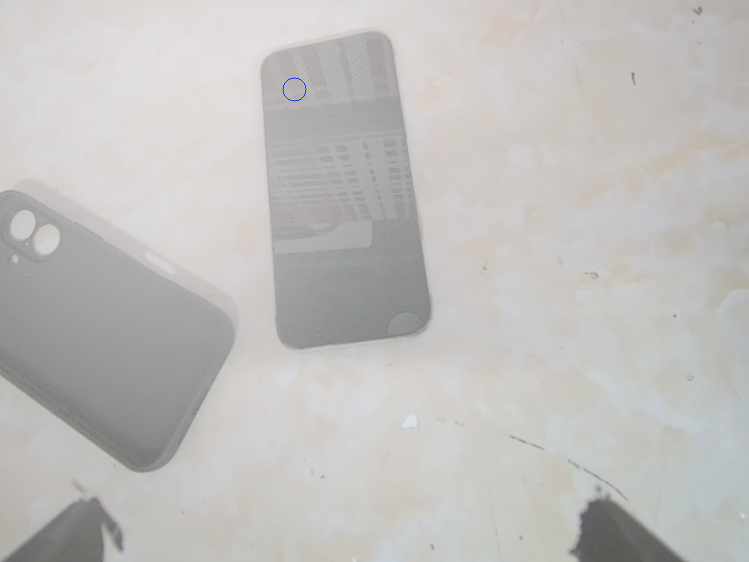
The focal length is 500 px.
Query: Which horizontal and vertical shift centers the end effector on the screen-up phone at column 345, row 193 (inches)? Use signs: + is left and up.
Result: (-0.2, 0.1)
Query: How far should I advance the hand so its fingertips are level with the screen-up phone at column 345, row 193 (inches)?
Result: 6.3
